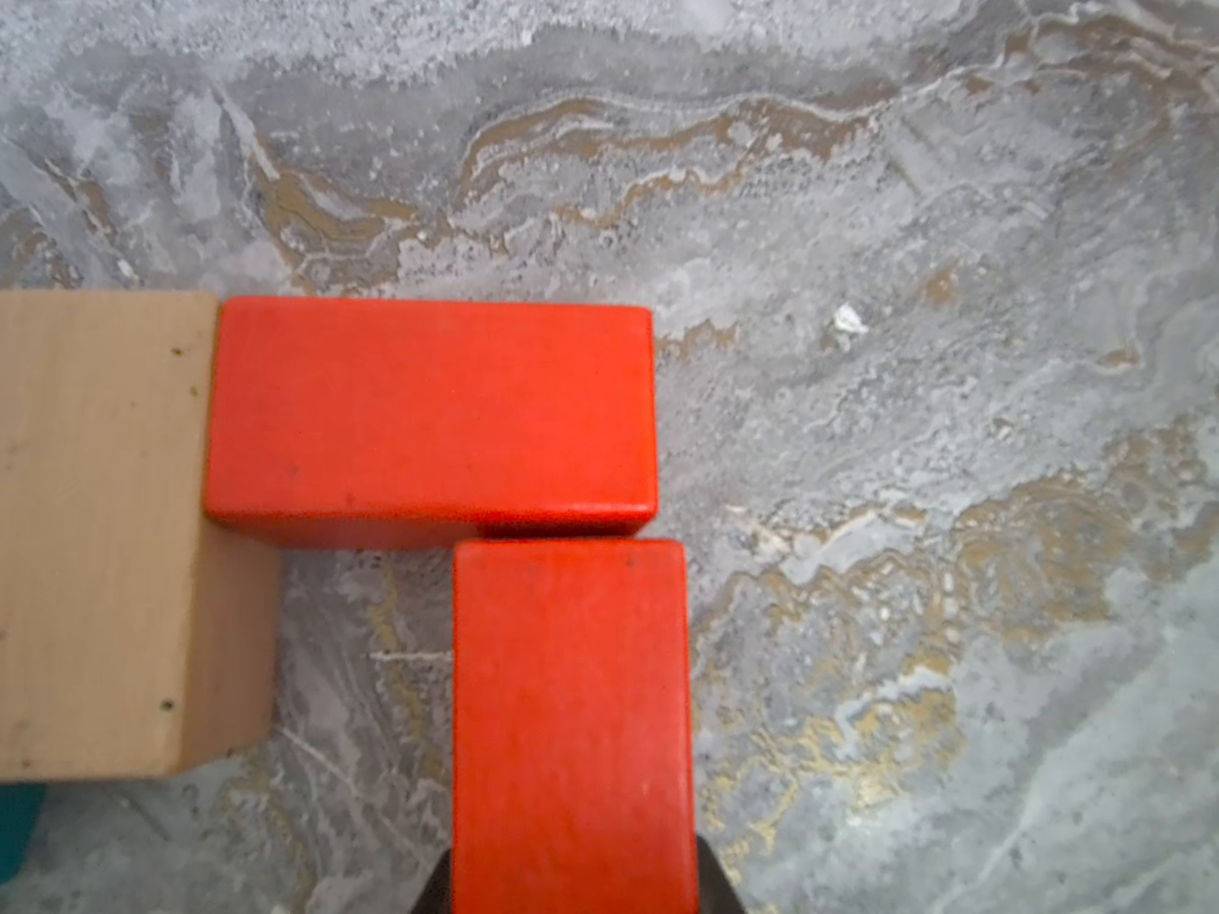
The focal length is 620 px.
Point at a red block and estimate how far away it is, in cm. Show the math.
Location: (407, 422)
Endpoints: (210, 420), (654, 431)
Apparent size = sqrt((654 - 210)^2 + (431 - 420)^2) = 444 px
Actual size: about 5.9 cm
Distance from the camera = focal length * actual size / apparent size = 620 * 5.9 / 444 = 8.2 cm
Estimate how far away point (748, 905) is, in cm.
10.1
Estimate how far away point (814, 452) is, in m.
0.116
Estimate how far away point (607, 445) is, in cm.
8.4
